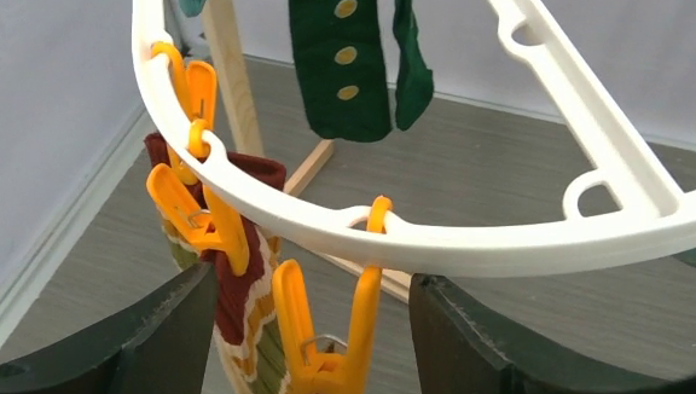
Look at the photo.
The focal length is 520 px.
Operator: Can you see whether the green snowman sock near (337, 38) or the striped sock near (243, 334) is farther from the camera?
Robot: the green snowman sock
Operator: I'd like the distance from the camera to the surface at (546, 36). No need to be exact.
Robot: 0.15 meters
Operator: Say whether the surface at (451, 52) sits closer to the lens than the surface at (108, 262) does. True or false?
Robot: false
